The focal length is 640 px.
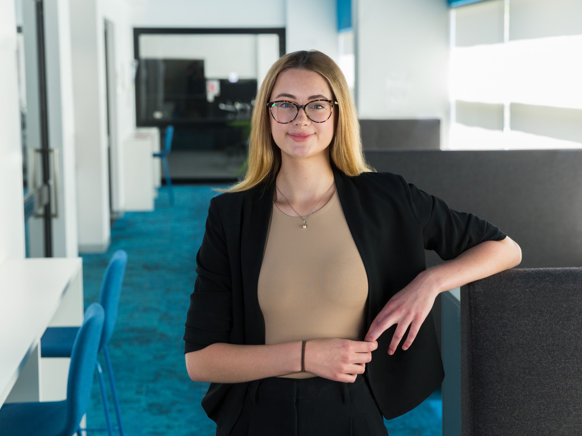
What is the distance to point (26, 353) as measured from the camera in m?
1.92

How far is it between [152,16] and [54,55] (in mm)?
5634

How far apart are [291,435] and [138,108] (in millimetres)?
9751

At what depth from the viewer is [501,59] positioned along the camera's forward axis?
472cm

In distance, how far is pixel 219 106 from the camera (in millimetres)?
10671

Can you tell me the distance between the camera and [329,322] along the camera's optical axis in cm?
133

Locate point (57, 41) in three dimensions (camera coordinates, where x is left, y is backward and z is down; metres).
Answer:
(1.75, -4.85, -1.33)

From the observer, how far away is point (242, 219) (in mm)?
1377

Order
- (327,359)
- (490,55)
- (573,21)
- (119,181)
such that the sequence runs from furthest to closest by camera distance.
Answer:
(119,181) → (490,55) → (573,21) → (327,359)

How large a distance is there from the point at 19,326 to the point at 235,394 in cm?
110

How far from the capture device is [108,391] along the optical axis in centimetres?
347

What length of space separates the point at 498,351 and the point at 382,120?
3971 millimetres

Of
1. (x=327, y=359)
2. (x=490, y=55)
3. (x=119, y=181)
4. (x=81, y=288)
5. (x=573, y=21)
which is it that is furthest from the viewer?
(x=119, y=181)

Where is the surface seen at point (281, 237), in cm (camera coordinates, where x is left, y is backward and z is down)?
(2, -136, 4)

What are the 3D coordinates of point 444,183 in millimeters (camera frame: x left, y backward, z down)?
(-727, -3039, -166)

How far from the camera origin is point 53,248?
481 centimetres

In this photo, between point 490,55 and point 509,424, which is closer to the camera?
point 509,424

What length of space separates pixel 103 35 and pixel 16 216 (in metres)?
4.77

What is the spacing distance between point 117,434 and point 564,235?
2291mm

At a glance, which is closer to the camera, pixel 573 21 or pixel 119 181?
pixel 573 21

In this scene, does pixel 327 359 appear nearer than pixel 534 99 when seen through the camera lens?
Yes

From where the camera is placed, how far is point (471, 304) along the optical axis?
128 cm

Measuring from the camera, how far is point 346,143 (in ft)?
4.74
